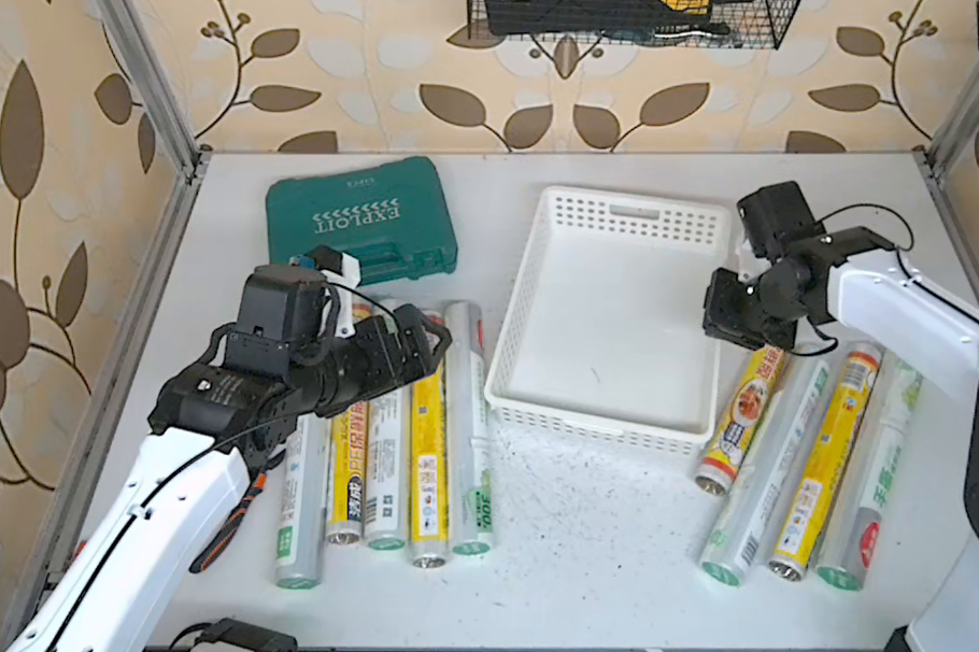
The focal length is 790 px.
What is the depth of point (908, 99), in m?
1.19
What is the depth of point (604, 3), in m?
0.85
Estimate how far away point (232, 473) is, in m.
0.51
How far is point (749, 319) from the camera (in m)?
0.82
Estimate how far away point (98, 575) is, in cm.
44.9
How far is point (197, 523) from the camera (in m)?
0.49
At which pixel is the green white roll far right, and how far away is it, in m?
(869, 472), 0.869 m
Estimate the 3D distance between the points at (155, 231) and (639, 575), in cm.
85.4
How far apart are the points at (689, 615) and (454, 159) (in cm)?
70.9
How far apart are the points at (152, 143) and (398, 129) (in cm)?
37.3
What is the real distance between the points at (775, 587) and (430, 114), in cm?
78.2
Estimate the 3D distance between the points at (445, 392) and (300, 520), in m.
0.21
